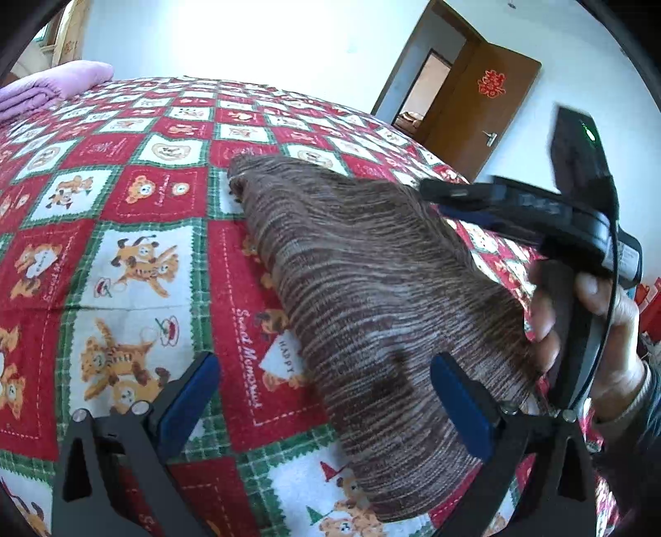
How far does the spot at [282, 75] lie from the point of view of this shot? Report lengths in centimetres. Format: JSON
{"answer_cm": 141.7}
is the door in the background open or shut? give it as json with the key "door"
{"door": "open"}
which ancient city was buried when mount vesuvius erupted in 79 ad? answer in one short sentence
pompeii was buried by the eruption, along with nearby towns like herculaneum.
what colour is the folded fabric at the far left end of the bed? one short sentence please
it's a light purple colour.
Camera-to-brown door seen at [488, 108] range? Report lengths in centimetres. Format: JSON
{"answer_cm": 156.1}
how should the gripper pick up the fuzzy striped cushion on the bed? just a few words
pinch an edge and lift gently
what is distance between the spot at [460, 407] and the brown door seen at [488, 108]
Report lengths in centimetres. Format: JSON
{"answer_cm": 268.8}
